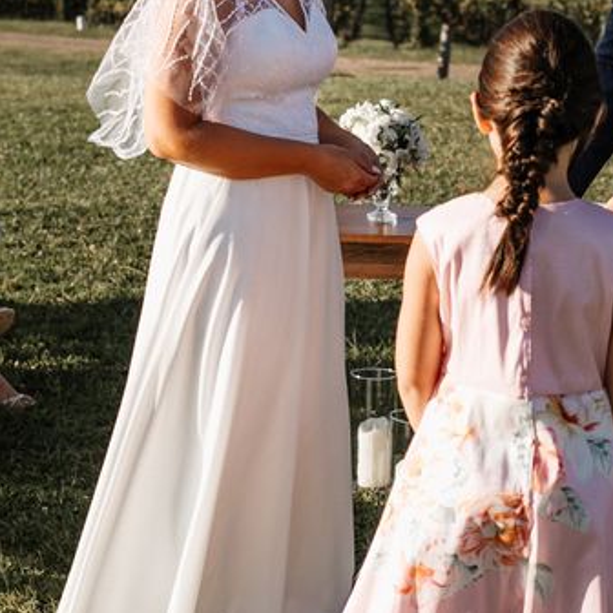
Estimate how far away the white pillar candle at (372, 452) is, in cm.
509.4
